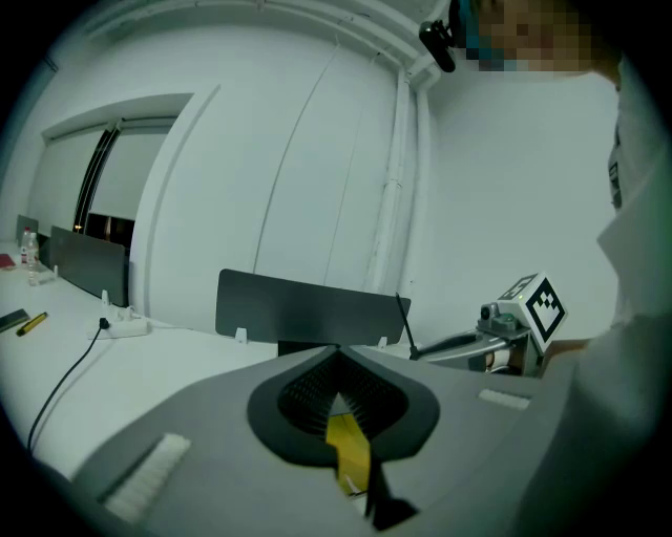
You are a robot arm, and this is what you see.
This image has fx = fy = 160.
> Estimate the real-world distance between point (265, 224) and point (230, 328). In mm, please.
414 millimeters.
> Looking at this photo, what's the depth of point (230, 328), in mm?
472 millimeters.
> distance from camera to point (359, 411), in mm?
73 millimeters.
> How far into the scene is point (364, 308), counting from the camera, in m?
0.64 meters.
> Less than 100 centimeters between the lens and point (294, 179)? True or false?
True.
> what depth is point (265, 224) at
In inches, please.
23 inches.
